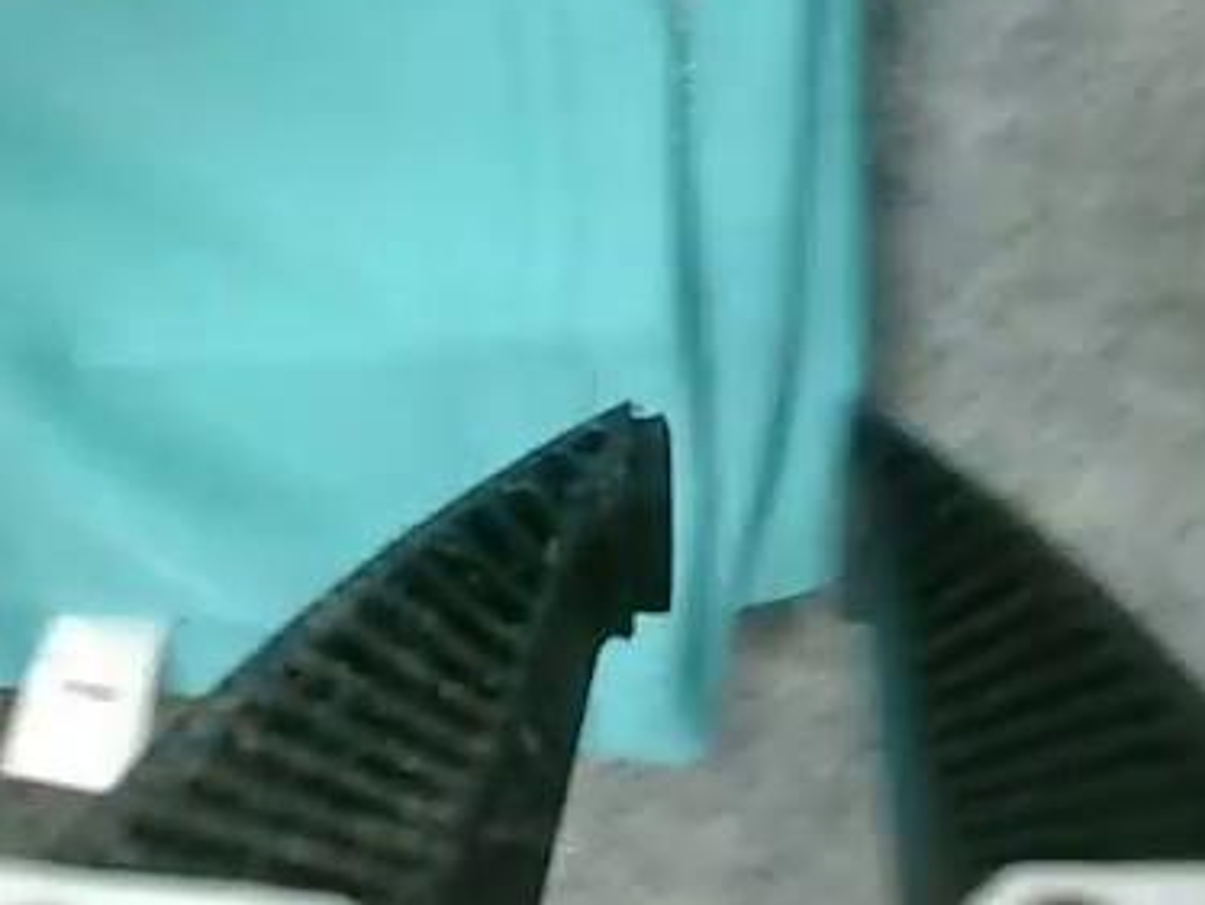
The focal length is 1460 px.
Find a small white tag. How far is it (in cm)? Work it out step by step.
Position in the image: (75, 703)
Opposite edges: (20, 687), (153, 713)
Apparent span = √((153 - 20)² + (713 - 687)²) = 136 px
Physical span ≈ 1.8 cm
Distance from the camera = focal length · physical span / apparent span = 1460 · 1.8 / 136 = 19.3 cm
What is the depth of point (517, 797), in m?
0.095
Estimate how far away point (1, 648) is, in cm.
19.1
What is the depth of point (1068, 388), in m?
0.177
